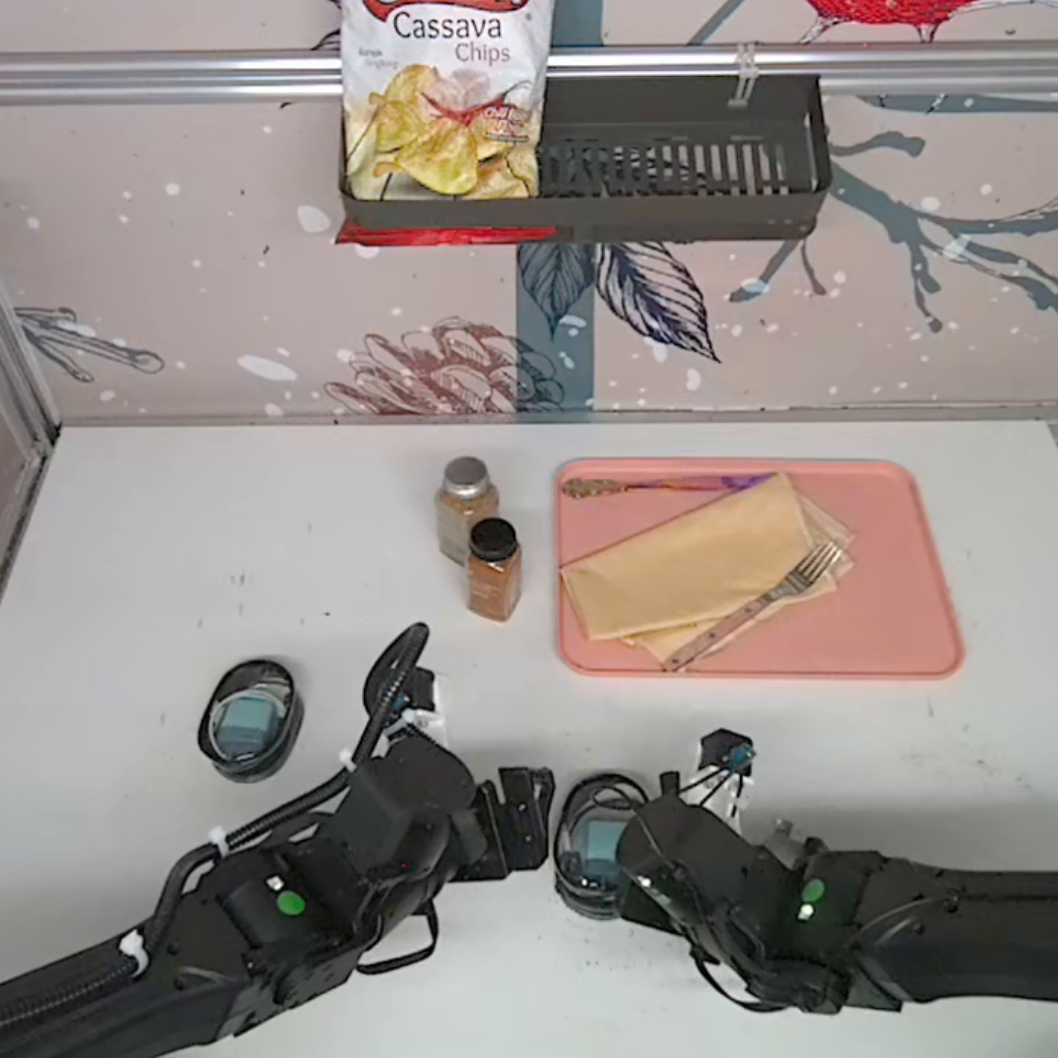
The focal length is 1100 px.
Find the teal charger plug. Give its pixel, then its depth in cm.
(246, 726), 95.7 cm
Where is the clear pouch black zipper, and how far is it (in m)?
(250, 719), 0.969 m
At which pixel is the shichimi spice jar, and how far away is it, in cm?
(469, 497), 103.7 cm
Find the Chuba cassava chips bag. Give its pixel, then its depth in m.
(444, 17), 0.839 m
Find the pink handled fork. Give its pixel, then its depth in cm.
(816, 566), 107.6 cm
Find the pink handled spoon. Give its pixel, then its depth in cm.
(591, 488), 116.0 cm
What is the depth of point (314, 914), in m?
0.617
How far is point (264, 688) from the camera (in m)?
0.992
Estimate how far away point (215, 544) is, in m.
1.121
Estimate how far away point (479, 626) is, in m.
1.055
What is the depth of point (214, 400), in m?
1.259
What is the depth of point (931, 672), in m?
1.018
